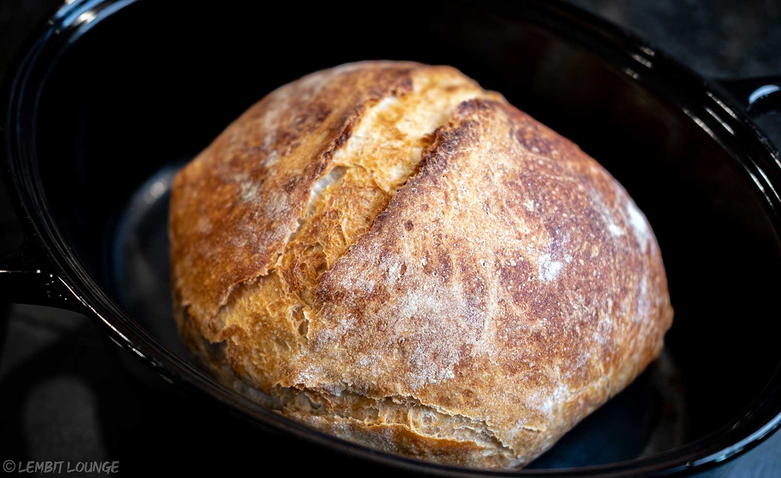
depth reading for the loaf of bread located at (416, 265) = 41.5 cm
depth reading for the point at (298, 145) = 46.1 cm
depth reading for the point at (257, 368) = 42.5 cm
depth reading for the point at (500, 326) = 41.7 cm
